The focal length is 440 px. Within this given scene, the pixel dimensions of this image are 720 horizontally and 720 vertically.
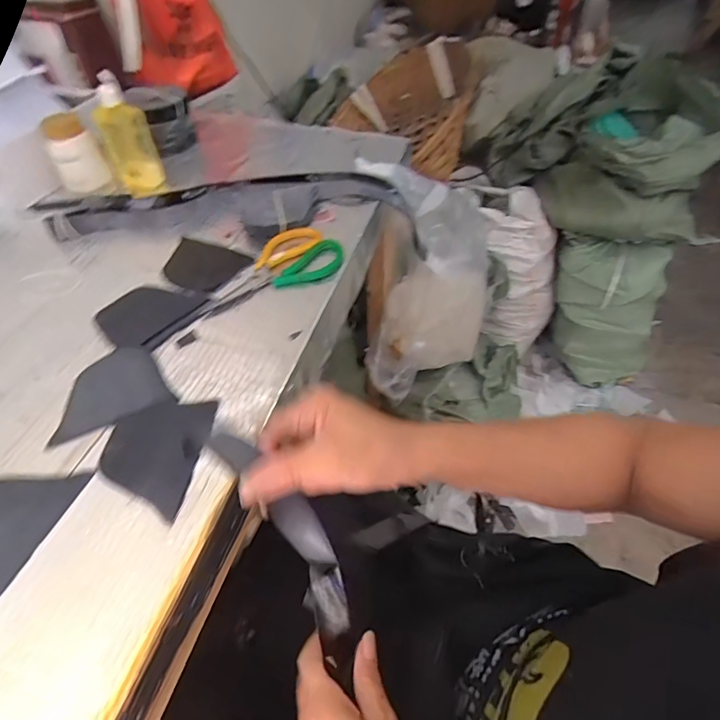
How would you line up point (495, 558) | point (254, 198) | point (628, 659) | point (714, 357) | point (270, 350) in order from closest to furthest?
1. point (628, 659)
2. point (495, 558)
3. point (270, 350)
4. point (254, 198)
5. point (714, 357)

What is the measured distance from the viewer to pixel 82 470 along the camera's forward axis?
0.386 metres

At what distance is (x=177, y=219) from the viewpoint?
0.618 metres

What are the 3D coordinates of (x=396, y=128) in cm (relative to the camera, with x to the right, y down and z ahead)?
(12.6, -78.9, 148.9)

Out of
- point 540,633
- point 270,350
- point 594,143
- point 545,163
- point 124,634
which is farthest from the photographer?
point 545,163

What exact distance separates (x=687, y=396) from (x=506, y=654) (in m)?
1.254

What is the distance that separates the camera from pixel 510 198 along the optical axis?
1164 millimetres

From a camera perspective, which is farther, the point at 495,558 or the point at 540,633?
the point at 495,558

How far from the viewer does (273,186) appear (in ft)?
2.093

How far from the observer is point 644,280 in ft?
3.553

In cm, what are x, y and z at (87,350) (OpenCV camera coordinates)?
(-29.2, -1.0, 46.7)

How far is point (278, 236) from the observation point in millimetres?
574

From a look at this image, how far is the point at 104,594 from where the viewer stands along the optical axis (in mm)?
328

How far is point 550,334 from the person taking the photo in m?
1.401

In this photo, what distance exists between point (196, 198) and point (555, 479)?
0.586 meters

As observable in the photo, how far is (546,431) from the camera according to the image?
1.182 ft

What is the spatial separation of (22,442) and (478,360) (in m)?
0.910

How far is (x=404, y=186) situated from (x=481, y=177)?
0.640 meters

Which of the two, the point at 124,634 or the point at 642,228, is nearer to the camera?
the point at 124,634

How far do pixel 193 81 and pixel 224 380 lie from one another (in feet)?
2.369

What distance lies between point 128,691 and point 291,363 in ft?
0.950

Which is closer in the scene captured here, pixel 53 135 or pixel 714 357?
pixel 53 135

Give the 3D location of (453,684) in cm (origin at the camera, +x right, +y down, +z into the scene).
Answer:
(8.6, 29.9, 40.3)
